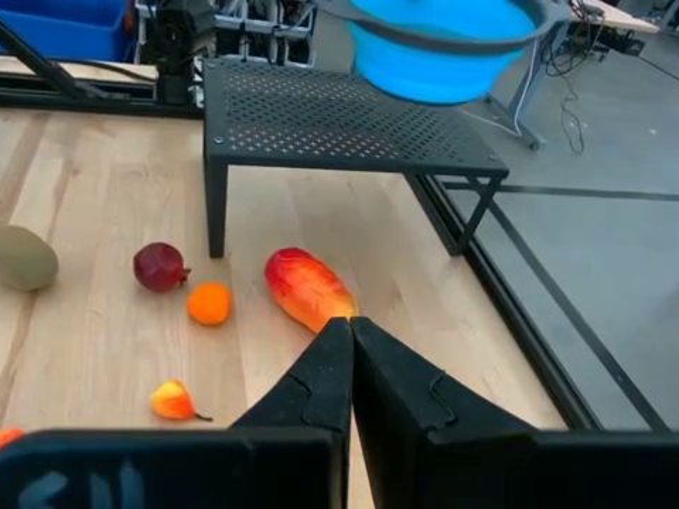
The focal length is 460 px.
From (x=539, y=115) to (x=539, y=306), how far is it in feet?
6.80

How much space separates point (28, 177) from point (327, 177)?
0.39 m

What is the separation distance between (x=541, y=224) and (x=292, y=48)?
153.6 centimetres

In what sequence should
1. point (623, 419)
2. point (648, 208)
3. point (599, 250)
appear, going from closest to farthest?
point (623, 419), point (599, 250), point (648, 208)

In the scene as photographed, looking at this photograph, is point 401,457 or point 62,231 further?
point 62,231

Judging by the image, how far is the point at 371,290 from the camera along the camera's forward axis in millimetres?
521

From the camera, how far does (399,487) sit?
0.224 ft

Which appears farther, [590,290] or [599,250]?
[599,250]

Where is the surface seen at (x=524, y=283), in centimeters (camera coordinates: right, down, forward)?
(77.7, 12.4, 200.1)

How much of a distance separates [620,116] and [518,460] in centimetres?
450.1

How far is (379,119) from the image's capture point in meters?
0.53

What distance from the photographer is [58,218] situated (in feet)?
1.58

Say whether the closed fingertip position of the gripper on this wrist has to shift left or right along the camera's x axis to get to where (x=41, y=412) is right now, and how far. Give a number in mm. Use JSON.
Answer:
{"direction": "left", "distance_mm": 234}

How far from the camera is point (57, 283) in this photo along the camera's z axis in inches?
16.64

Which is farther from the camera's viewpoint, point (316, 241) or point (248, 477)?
point (316, 241)

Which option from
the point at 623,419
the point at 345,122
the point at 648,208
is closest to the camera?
the point at 345,122

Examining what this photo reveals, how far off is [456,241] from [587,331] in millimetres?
1534

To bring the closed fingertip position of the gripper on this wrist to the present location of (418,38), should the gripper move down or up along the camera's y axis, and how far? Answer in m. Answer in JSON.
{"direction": "up", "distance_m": 0.193}

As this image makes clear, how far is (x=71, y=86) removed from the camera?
621 mm

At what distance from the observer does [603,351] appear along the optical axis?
1.81 meters

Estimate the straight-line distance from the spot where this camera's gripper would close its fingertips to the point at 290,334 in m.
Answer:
0.35

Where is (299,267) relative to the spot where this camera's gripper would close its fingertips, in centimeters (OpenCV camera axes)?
(-4.2, -0.6, 33.8)

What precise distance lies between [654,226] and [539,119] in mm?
1181

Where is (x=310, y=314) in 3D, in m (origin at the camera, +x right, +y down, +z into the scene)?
(-0.028, 0.057, 0.434)

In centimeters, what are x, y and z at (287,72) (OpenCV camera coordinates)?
(-6.6, -22.8, 57.0)

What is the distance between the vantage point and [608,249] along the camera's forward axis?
234.7 centimetres

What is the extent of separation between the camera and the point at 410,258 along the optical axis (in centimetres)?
58.0
